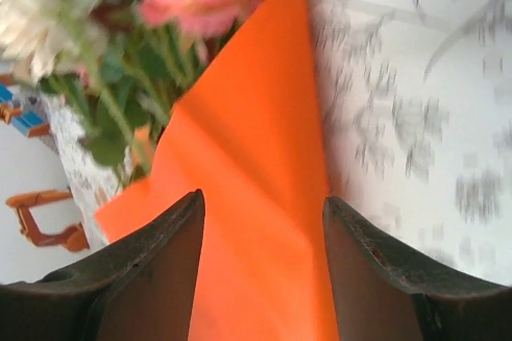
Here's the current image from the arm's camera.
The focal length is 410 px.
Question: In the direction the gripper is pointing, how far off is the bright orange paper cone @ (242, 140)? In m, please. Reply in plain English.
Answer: Depth-wise, along the approach, the bright orange paper cone @ (242, 140) lies in front of the fingers by 0.054m.

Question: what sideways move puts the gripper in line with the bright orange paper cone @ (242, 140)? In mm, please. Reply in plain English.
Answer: The left/right gap between the gripper fingers and the bright orange paper cone @ (242, 140) measures 11mm left.

